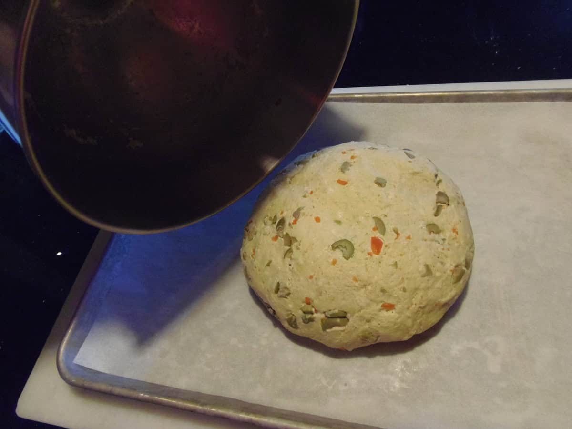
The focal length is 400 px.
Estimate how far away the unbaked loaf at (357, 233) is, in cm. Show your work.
Opposite edges: (240, 248), (474, 248)
Physical span ≈ 19.6 cm
Apparent span = 474 − 240 = 234 px
Distance = focal length × physical span ÷ apparent span = 400 × 19.6 ÷ 234 = 33.5 cm
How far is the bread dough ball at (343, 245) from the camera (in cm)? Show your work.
Opposite edges: (241, 246), (474, 245)
Physical span ≈ 19.6 cm
Apparent span = √((474 − 241)² + (246 − 245)²) = 233 px
Distance = focal length × physical span ÷ apparent span = 400 × 19.6 ÷ 233 = 33.6 cm
